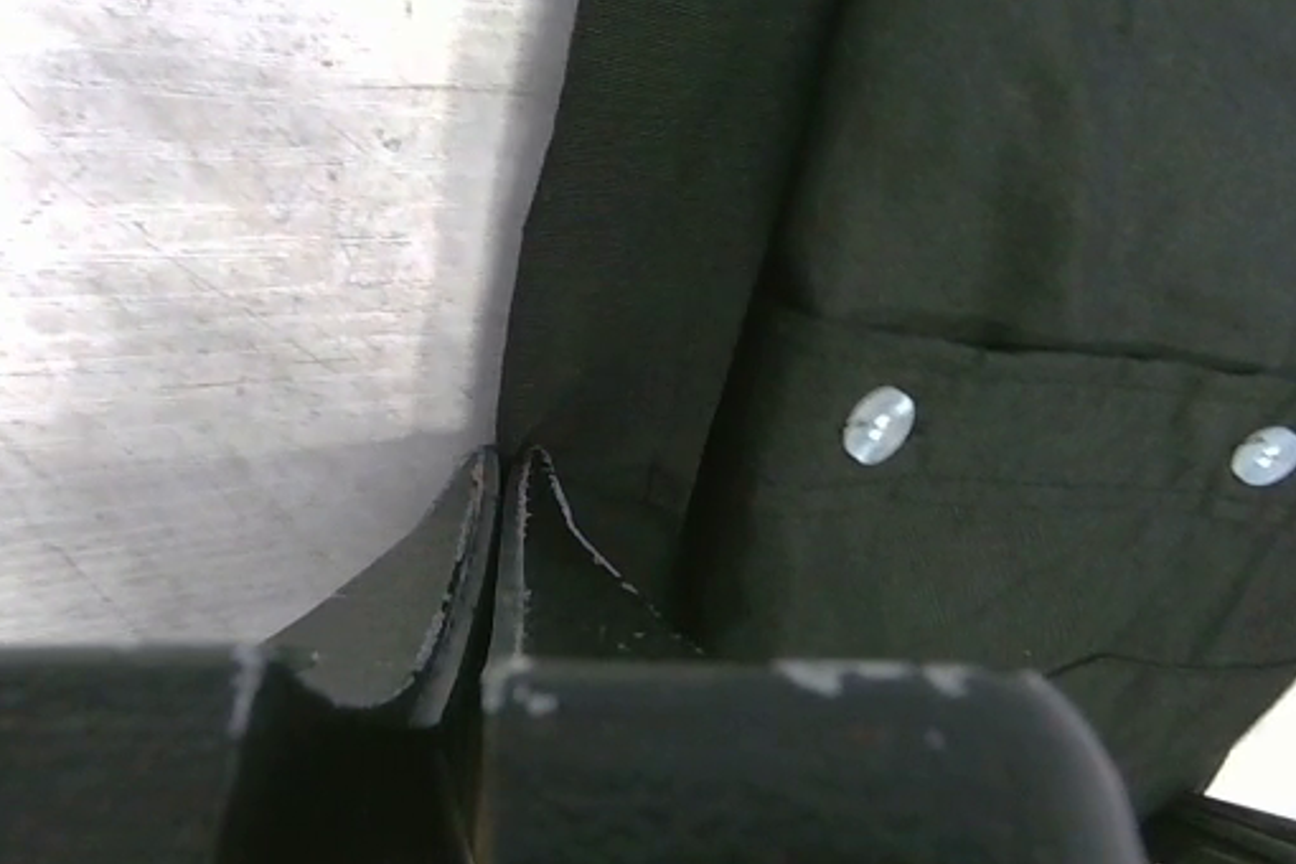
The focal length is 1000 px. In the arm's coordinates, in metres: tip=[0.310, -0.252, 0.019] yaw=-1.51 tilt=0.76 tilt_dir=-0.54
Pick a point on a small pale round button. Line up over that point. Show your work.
Small pale round button: pixel (885, 418)
Going straight down, the gripper lands at: (499, 456)
Offset right in the picture ≈ 0.046 m
Offset up in the picture ≈ 0.009 m
Picture right, in the arm's axes = (cos(yaw), sin(yaw)) = (cos(-1.51), sin(-1.51)) = (0.061, -0.998)
Picture up, in the arm's axes = (-sin(yaw), cos(yaw)) = (0.998, 0.061)
Move = offset right * picture right + offset up * picture up = 0.046 * (0.061, -0.998) + 0.009 * (0.998, 0.061) = (0.012, -0.045) m
New position = tip + move = (0.310, -0.252) + (0.012, -0.045) = (0.322, -0.297) m
Distance to move = sqrt(0.012^2 + (-0.045)^2) = 0.047 m
Lined up already (within 0.02 m)? 0.047 >= 0.02, so no
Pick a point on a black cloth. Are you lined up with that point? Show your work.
Black cloth: pixel (964, 102)
Going straight down, the gripper lands at: (499, 456)
Offset right in the picture ≈ 0.053 m
Offset up in the picture ≈ 0.054 m
Picture right, in the arm's axes = (cos(yaw), sin(yaw)) = (cos(-1.51), sin(-1.51)) = (0.061, -0.998)
Picture up, in the arm's axes = (-sin(yaw), cos(yaw)) = (0.998, 0.061)
Move = offset right * picture right + offset up * picture up = 0.053 * (0.061, -0.998) + 0.054 * (0.998, 0.061) = (0.057, -0.050) m
New position = tip + move = (0.310, -0.252) + (0.057, -0.050) = (0.367, -0.302) m
Distance to move = sqrt(0.057^2 + (-0.050)^2) = 0.076 m
Lined up (within 0.02 m)? 0.076 >= 0.02, so no
